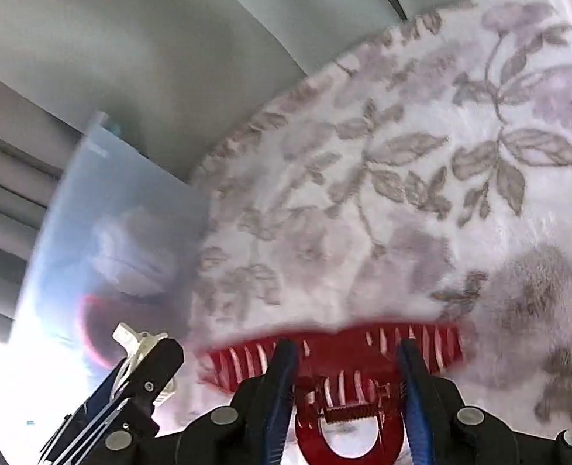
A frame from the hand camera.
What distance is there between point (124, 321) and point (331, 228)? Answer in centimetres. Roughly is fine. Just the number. 19
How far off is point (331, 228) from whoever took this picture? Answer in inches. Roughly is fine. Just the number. 10
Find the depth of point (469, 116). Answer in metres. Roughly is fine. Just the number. 0.20
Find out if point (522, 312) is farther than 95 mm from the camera Yes.
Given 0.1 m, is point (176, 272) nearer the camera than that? No.
